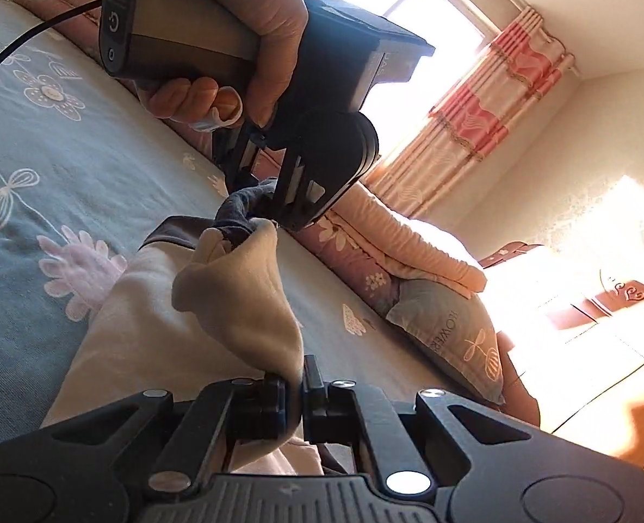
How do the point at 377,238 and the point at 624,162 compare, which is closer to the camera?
The point at 377,238
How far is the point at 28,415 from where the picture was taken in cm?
18.5 cm
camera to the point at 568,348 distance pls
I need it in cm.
100.0 cm
